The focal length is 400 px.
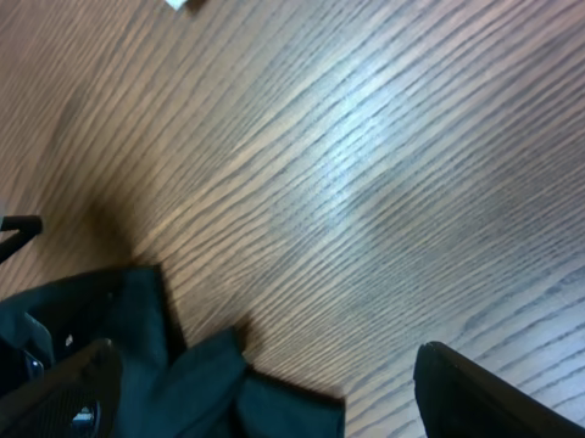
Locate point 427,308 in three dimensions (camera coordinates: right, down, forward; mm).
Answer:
(78, 52, 237)

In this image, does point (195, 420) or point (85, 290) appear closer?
point (85, 290)

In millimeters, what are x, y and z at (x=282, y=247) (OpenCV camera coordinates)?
(-7, 19, 257)

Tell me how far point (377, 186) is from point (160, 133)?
0.15 metres

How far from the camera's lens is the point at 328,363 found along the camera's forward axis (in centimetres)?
26.3

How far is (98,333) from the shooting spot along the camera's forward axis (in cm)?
26.6

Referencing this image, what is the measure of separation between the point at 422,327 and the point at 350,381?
0.06 meters

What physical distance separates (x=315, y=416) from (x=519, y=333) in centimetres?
13.8

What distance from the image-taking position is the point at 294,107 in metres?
0.24

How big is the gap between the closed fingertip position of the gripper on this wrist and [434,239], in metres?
0.16

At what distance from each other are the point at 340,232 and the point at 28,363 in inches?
7.42

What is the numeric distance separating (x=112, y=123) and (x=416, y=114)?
20.8 cm

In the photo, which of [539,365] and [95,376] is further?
[539,365]

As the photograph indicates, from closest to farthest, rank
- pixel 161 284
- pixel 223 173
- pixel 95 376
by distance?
pixel 95 376
pixel 223 173
pixel 161 284

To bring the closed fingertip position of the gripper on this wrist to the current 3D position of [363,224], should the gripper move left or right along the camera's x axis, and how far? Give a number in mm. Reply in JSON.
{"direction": "right", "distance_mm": 48}

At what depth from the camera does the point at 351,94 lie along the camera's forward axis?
226 millimetres

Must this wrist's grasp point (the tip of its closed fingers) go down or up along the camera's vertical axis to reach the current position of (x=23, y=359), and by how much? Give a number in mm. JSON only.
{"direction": "down", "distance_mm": 41}

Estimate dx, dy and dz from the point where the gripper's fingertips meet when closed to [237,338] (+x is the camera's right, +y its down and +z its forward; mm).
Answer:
(-33, 51, 185)

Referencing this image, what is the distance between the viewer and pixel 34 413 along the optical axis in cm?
5.9

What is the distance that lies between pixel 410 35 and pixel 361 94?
0.04m

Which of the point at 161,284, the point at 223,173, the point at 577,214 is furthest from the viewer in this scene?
the point at 161,284

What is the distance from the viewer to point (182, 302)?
0.952 feet

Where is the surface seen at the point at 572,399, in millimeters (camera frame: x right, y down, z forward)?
(151, 98, 223)

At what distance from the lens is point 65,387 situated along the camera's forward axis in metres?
0.07

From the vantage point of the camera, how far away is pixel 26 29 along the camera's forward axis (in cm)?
28.9

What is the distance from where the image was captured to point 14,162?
0.32 m
